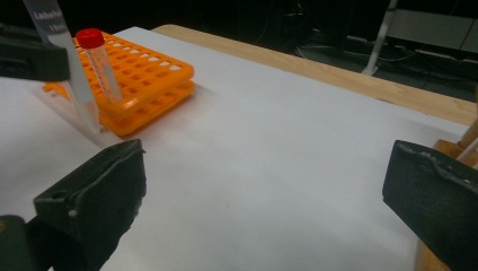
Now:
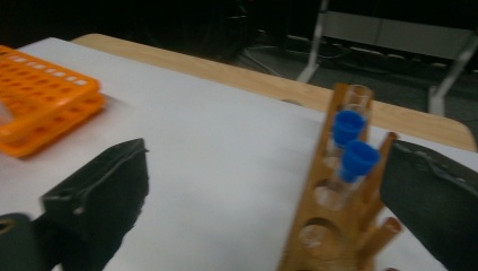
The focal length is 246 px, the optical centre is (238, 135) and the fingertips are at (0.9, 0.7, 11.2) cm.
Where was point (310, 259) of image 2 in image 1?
out of view
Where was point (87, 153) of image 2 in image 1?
[181, 137]
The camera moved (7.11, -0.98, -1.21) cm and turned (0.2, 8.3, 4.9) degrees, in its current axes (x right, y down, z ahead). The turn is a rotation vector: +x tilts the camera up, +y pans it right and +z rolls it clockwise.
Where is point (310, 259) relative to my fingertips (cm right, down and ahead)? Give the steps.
Match in image 1: out of view, so can't triangulate
Depth: about 12.3 cm
Right of the camera = (x - centre x) * depth / focal length = (310 - 238) * 12.3 / 246 = 3.6 cm
Down from the camera = (y - centre y) * depth / focal length = (259 - 135) * 12.3 / 246 = 6.2 cm
From the fingertips = (right, down, depth) - fingertips = (3.6, 6.2, 12.3) - (0.9, 0.7, 11.2) = (2.7, 5.5, 1.1) cm
Between the fingers? no
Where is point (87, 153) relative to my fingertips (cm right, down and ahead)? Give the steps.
Match in image 1: (181, 137)
Lens distortion: small
Corrected for the turn = (181, 137) rotated by (-0.2, -8.3, -4.9) degrees = (142, 145)
Parallax in x = 142 - 87 = 55 px
Pixels from centre = 142 - 238 = -96 px
Depth = (focal length * move right - pixels from centre * move ahead) / parallax = (246 * 7.11 - (-96) * (-1.21)) / 55 = (1749.06 - 116.16) / 55 = 1632.9 / 55 = 29.7 cm
Right of the camera: about -18.5 cm
Down from the camera: about 2.2 cm
From the fingertips = (right, down, depth) - fingertips = (-18.5, 2.2, 29.7) - (0.9, 0.7, 11.2) = (-19.4, 1.5, 18.5) cm
Between the fingers? no
